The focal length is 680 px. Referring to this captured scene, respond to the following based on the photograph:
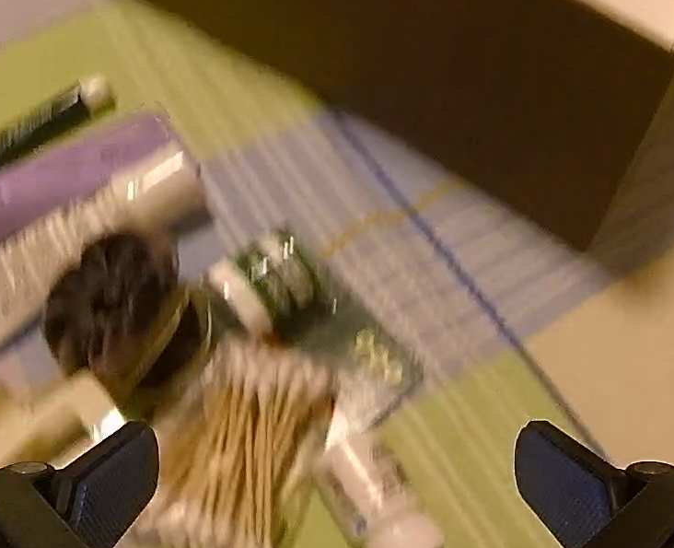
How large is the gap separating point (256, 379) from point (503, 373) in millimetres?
93

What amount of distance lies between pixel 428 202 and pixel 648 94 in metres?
0.12

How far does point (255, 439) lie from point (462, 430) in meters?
0.07

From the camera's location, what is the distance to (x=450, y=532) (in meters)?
0.22

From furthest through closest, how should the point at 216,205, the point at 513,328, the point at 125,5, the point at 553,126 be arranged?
the point at 125,5
the point at 216,205
the point at 513,328
the point at 553,126

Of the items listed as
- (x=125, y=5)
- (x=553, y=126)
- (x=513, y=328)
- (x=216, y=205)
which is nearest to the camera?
(x=553, y=126)

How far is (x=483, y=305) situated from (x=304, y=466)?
0.308 feet

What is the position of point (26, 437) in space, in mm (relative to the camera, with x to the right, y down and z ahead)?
(-103, 55, 209)

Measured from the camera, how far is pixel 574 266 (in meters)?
0.27

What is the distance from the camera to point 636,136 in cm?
20.9

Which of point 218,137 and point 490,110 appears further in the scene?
point 218,137

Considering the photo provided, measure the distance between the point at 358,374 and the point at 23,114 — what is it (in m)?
0.22

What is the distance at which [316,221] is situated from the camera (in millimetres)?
287

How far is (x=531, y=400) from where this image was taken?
0.806ft

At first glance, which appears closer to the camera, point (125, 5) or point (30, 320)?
point (30, 320)

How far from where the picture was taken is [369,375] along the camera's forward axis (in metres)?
0.25

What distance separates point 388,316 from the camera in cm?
26.4

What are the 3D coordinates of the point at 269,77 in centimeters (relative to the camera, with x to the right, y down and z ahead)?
(-3.3, -9.7, 33.0)

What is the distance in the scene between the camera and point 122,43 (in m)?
0.35

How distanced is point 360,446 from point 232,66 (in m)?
0.21

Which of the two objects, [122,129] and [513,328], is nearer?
[513,328]

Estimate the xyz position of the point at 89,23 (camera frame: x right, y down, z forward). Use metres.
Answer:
(-0.141, -0.143, 0.357)

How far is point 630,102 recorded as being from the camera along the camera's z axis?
20.1 centimetres
